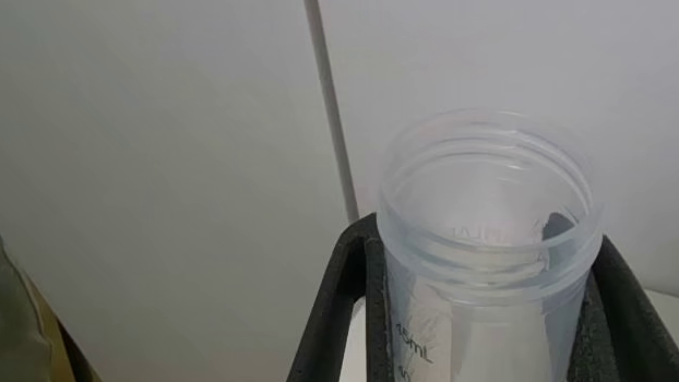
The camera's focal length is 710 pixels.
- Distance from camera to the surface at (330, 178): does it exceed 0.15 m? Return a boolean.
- true
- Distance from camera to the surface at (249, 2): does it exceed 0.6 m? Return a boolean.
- false
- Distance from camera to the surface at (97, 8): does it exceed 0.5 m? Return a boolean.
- false
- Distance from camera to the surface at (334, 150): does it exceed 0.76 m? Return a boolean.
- false
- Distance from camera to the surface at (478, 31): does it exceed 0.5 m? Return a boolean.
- false
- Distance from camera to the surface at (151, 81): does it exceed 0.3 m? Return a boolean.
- true
